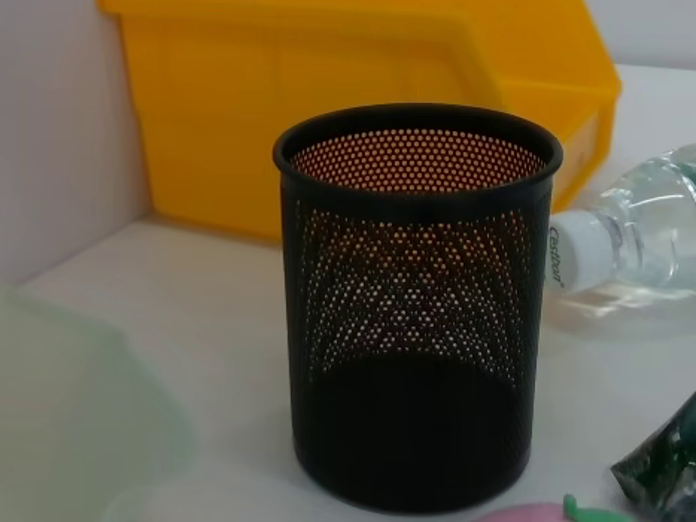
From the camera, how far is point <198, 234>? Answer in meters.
Maybe 0.460 meters.
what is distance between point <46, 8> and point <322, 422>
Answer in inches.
Straight line: 9.4 inches.
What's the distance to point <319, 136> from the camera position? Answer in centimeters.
Maybe 28.8 centimeters.
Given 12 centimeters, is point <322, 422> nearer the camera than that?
No.
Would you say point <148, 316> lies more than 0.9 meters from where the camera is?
No.
